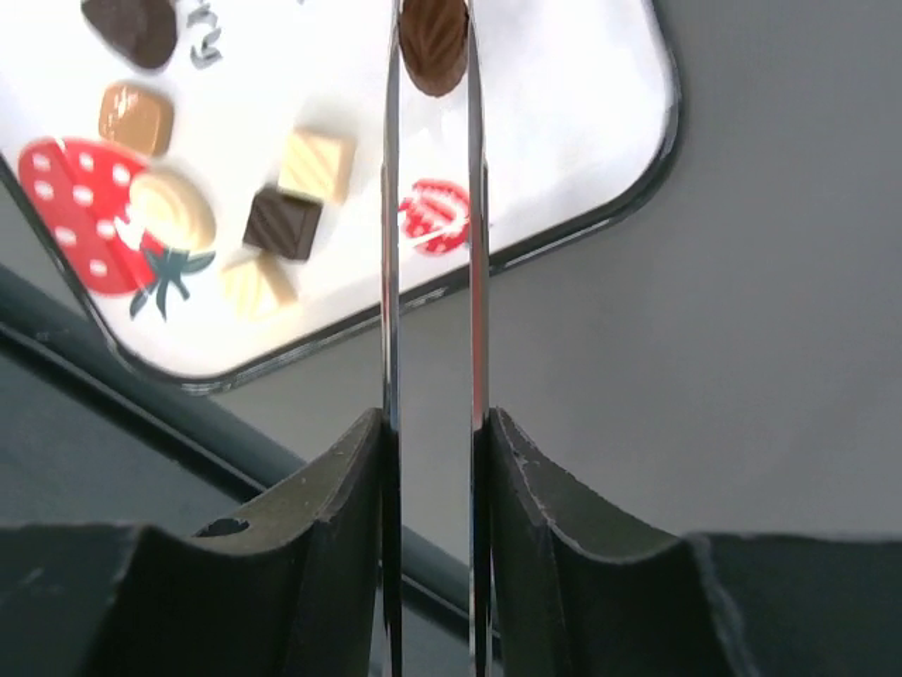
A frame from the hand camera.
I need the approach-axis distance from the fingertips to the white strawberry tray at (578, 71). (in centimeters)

About 13.8 centimeters along the axis.

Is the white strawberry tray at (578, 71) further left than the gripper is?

No.

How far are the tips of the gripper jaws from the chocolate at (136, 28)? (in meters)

0.194 meters, roughly.

